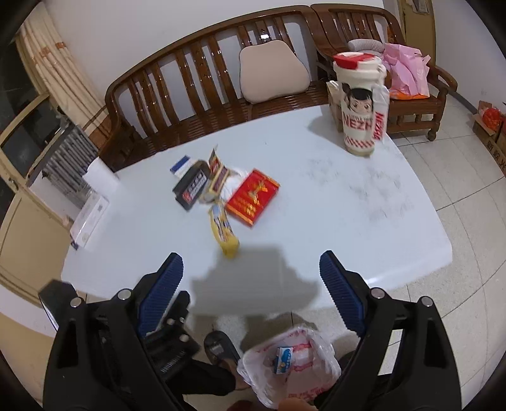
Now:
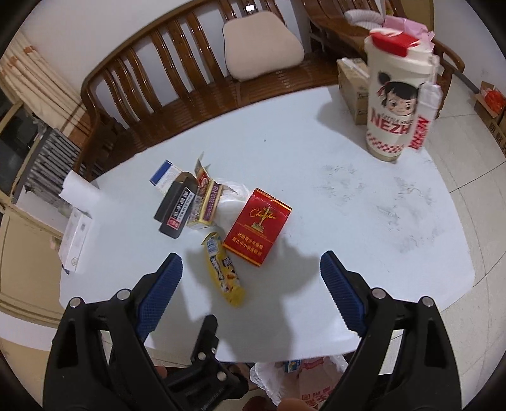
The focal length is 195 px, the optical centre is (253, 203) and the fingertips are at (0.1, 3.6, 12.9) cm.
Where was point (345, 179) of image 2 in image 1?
[324, 168]
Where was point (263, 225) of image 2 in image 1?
[257, 195]
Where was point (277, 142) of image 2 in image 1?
[275, 143]
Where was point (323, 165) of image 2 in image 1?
[309, 159]
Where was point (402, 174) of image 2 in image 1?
[374, 165]
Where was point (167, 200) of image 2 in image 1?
[184, 179]
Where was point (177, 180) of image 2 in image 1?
[194, 165]
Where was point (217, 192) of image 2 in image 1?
[225, 173]
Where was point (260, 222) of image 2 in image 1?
[255, 192]
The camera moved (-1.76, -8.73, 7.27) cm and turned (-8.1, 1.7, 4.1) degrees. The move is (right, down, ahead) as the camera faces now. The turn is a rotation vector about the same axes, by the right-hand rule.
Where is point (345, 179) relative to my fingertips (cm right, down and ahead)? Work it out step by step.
Same point in image 1: (324, 168)
Lens distortion: small
Corrected for the turn = (324, 168) rotated by (8.1, -1.7, -4.1) degrees = (316, 134)
Parallax in y = 134 − 179 = -45 px
Pixels from centre = 134 − 203 = -69 px
Depth = (focal length × move down − pixels from centre × move ahead) / parallax = (195 × (-8.73) − (-69) × 7.27) / (-45) = (-1702.35 − (-501.63)) / (-45) = -1200.72 / (-45) = 26.7 cm
Right of the camera ≈ 13.8 cm
Down from the camera ≈ -3.5 cm
Offset = (right, down, depth) − fingertips = (13.8, -3.5, 26.7) − (0.1, 3.6, 12.9) = (13.7, -7.1, 13.8) cm
Between the fingers? no
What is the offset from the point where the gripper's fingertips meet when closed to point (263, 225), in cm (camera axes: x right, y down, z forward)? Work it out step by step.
Same point in image 1: (257, 195)
Lens distortion: small
Corrected for the turn = (257, 195) rotated by (8.1, -1.7, -4.1) degrees = (250, 167)
Parallax in y = 167 − 225 = -58 px
Pixels from centre = 167 − 203 = -36 px
Depth = (focal length × move down − pixels from centre × move ahead) / parallax = (195 × (-8.73) − (-36) × 7.27) / (-58) = (-1702.35 − (-261.72)) / (-58) = -1440.63 / (-58) = 24.8 cm
Right of the camera = (x − centre x) × depth / focal length = (263 − 253) × 24.8 / 195 = 1.3 cm
Down from the camera = (y − centre y) × depth / focal length = (225 − 203) × 24.8 / 195 = 2.8 cm
Offset = (right, down, depth) − fingertips = (1.3, 2.8, 24.8) − (0.1, 3.6, 12.9) = (1.2, -0.8, 11.9) cm
Between the fingers? no
